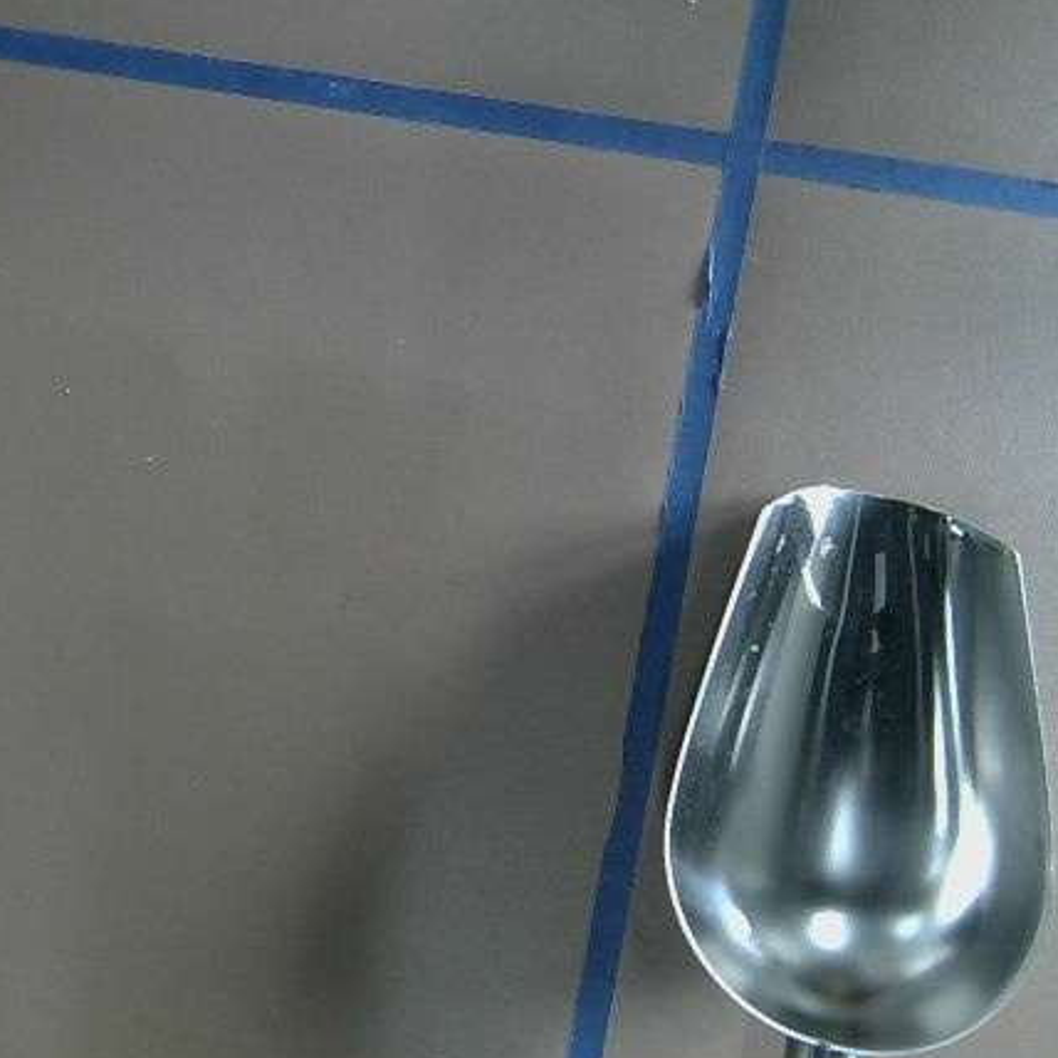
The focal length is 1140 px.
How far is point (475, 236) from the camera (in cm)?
33.7
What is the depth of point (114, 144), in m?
0.344
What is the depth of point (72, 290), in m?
0.344
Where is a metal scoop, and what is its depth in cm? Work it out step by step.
Location: (866, 774)
Edge pixels: (666, 826), (1049, 826)
Size in the image = 1049 - 666 = 383 px
Real size ≈ 9.9 cm
Distance from the camera = focal length · real size / size in the image = 1140 · 9.9 / 383 = 29.5 cm
